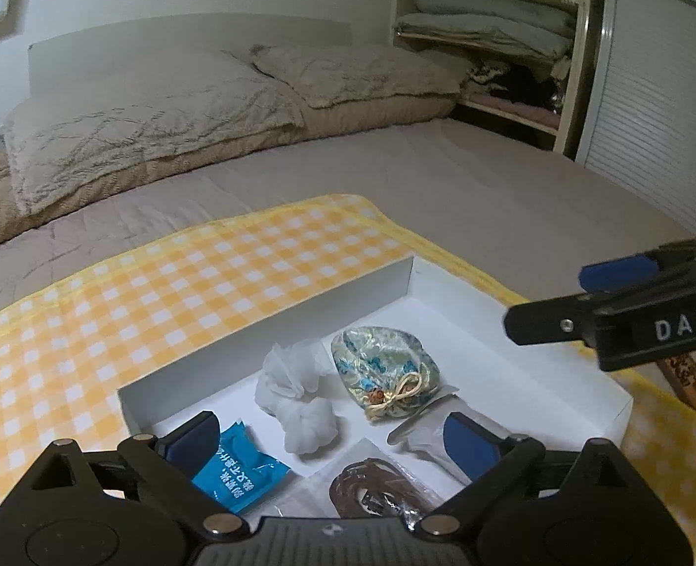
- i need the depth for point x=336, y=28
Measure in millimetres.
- about 1207 millimetres
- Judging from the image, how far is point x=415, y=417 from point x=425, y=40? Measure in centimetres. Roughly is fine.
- about 167 centimetres
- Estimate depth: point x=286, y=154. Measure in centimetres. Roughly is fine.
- about 82 centimetres
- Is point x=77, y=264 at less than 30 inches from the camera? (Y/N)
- Y
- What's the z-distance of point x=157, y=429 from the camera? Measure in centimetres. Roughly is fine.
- about 24 centimetres
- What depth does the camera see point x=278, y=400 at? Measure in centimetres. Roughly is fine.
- about 24 centimetres
